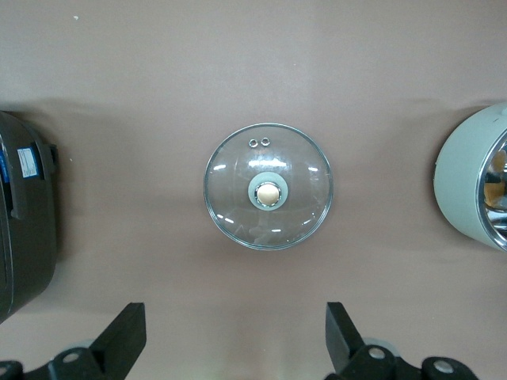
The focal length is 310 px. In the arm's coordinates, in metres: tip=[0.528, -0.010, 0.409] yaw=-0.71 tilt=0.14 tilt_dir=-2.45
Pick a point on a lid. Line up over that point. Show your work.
Lid: pixel (268, 178)
Where the gripper would land: (255, 178)
Error right in the picture ≈ 0.023 m
Error up in the picture ≈ 0.000 m
Picture right, in the arm's axes = (cos(yaw), sin(yaw)) = (cos(-0.71), sin(-0.71)) = (0.758, -0.652)
Picture up, in the arm's axes = (-sin(yaw), cos(yaw)) = (0.652, 0.758)
Move = error right × picture right + error up × picture up = 0.023 × (0.758, -0.652) + 0.000 × (0.652, 0.758) = (0.017, -0.015) m
Target = tip + move = (0.528, -0.010) + (0.017, -0.015) = (0.545, -0.025) m
Length of the move = √(0.017² + (-0.015)²) = 0.023 m
Lined up before the move (within 0.02 m)? 0.023 ≥ 0.02, so no
